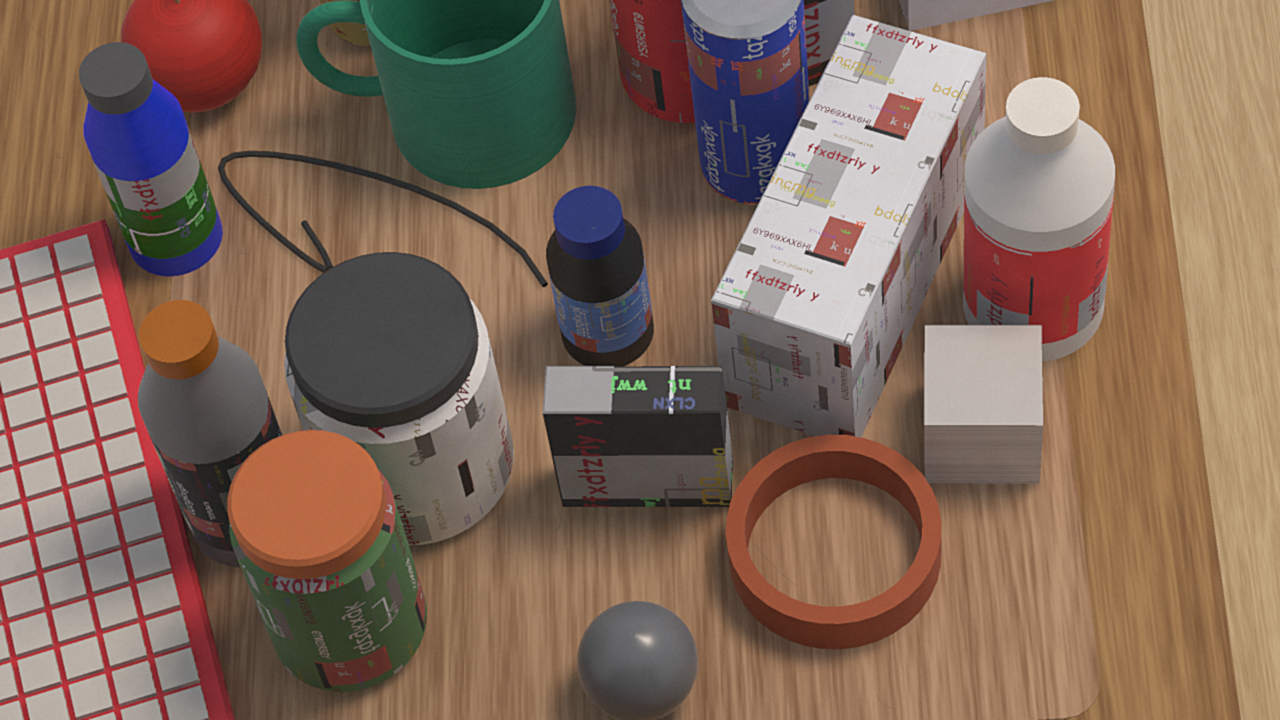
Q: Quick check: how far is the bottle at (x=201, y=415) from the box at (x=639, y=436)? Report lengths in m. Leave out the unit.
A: 0.18
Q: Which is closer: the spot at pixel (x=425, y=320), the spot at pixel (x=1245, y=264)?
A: spot at pixel (x=425, y=320)
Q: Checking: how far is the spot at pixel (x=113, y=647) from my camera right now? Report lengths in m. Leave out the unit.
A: 1.31
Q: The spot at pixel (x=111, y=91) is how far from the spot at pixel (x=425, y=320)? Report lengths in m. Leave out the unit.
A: 0.18
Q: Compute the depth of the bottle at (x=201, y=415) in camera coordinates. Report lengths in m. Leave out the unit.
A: 1.25
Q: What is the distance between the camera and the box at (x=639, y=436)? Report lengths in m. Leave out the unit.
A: 1.29
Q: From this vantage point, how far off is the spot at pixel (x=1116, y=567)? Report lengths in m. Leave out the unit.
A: 1.31
